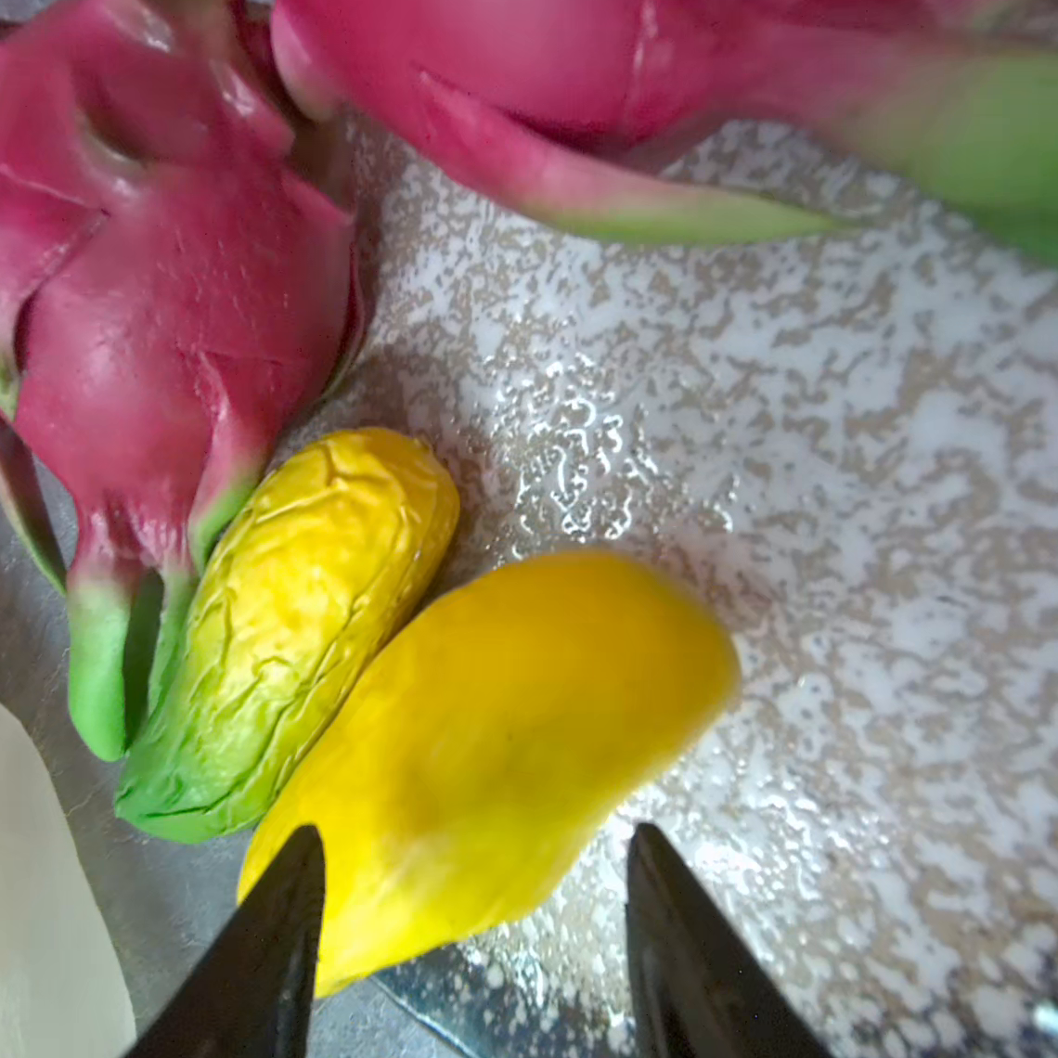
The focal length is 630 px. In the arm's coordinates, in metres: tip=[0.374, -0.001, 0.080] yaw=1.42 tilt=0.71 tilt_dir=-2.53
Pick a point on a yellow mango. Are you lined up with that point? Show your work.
Yellow mango: at (499, 740)
Where the gripper would land if lowered straight down: (505, 836)
Error right in the picture: about -0.001 m
Error up in the picture: about 0.015 m
Picture right, in the arm's axes = (cos(yaw), sin(yaw)) = (cos(1.42), sin(1.42)) = (0.150, 0.989)
Picture up, in the arm's axes = (-sin(yaw), cos(yaw)) = (-0.989, 0.150)
Move = error right * picture right + error up * picture up = -0.001 * (0.150, 0.989) + 0.015 * (-0.989, 0.150) = (-0.015, 0.001) m
Target = tip + move = (0.374, -0.001) + (-0.015, 0.001) = (0.359, 0.000) m
Distance to move = sqrt((-0.015)^2 + 0.001^2) = 0.015 m
Lined up (within 0.02 m)? 0.015 < 0.02, so yes
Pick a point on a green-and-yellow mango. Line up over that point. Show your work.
Green-and-yellow mango: at (289, 635)
Where the gripper would land if lowered straight down: (505, 836)
Error right in the picture: about -0.055 m
Error up in the picture: about 0.027 m
Picture right, in the arm's axes = (cos(yaw), sin(yaw)) = (cos(1.42), sin(1.42)) = (0.150, 0.989)
Picture up, in the arm's axes = (-sin(yaw), cos(yaw)) = (-0.989, 0.150)
Move = error right * picture right + error up * picture up = -0.055 * (0.150, 0.989) + 0.027 * (-0.989, 0.150) = (-0.035, -0.050) m
Target = tip + move = (0.374, -0.001) + (-0.035, -0.050) = (0.339, -0.051) m
Distance to move = sqrt((-0.035)^2 + (-0.050)^2) = 0.061 m
Lined up to begin with (within 0.02 m)? 0.061 >= 0.02, so no
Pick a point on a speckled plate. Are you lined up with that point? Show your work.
Speckled plate: at (935, 547)
Where the gripper would land if lowered straight down: (505, 836)
Error right in the picture: about 0.065 m
Error up in the picture: about 0.046 m
Picture right, in the arm's axes = (cos(yaw), sin(yaw)) = (cos(1.42), sin(1.42)) = (0.150, 0.989)
Picture up, in the arm's axes = (-sin(yaw), cos(yaw)) = (-0.989, 0.150)
Move = error right * picture right + error up * picture up = 0.065 * (0.150, 0.989) + 0.046 * (-0.989, 0.150) = (-0.036, 0.071) m
Target = tip + move = (0.374, -0.001) + (-0.036, 0.071) = (0.338, 0.070) m
Distance to move = sqrt((-0.036)^2 + 0.071^2) = 0.080 m
Lined up (within 0.02 m)? 0.080 >= 0.02, so no
